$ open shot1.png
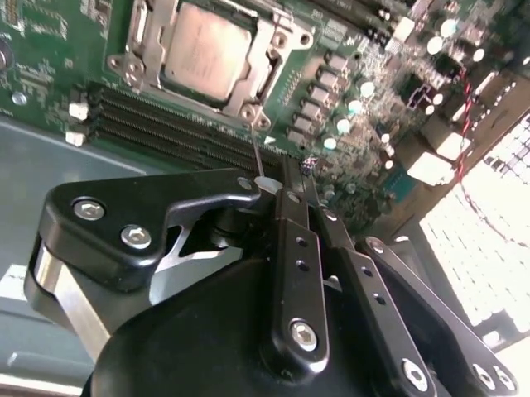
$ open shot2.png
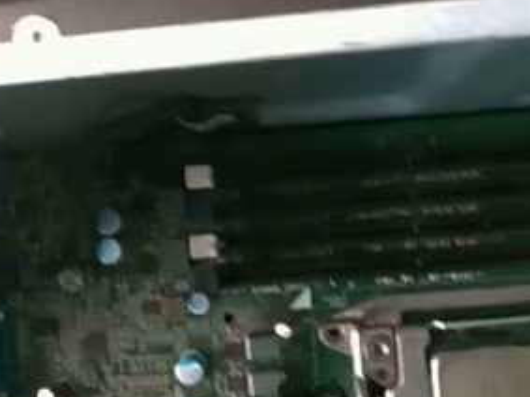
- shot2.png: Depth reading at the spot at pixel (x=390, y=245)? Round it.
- 9 inches.
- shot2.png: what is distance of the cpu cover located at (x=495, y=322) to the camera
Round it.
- 9 inches.
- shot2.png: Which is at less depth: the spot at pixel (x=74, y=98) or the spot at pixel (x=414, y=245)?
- The spot at pixel (x=74, y=98).
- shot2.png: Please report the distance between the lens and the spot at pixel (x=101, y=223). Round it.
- 9 inches.
